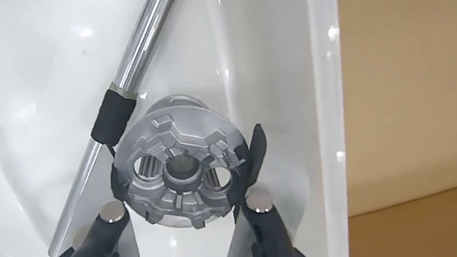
Q1. I'd like the distance from the camera to the long steel rod. A rough figure will do.
A1. Around 15 cm

Q2. I'd like the distance from the camera to the ribbed cylindrical hub. A rough figure will do.
A2. Around 11 cm

Q3. Determine whether the ribbed cylindrical hub is narrower than 8 cm. (Y/N)
A3. Y

